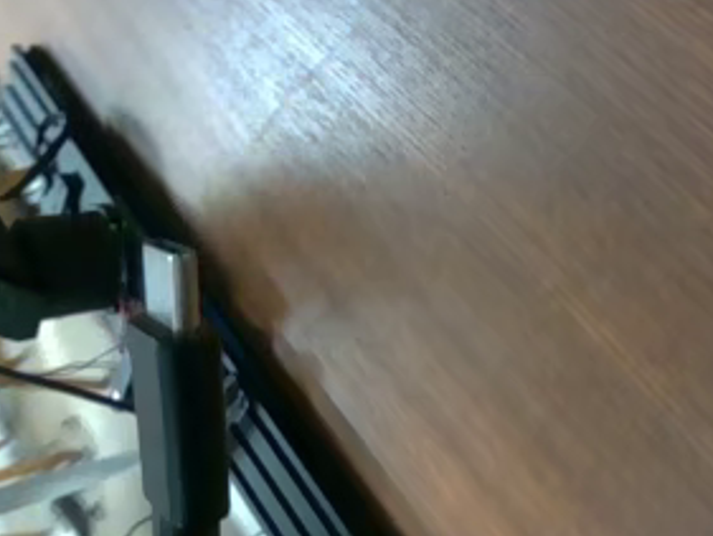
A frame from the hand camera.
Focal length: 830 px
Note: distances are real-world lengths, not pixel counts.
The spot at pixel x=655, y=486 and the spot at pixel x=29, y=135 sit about 18.5 inches from each other.
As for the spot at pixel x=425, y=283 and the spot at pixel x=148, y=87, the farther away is the spot at pixel x=148, y=87.
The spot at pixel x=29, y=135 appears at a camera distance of 22.9 inches.
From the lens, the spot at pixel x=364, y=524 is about 16.0 inches away.
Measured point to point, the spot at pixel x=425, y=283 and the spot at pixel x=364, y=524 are 5.0 inches apart.
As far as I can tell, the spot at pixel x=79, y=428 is 93.4 inches from the camera.
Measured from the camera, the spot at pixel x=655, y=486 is 12.4 inches away.
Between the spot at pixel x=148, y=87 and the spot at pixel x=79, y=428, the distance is 82.0 inches.
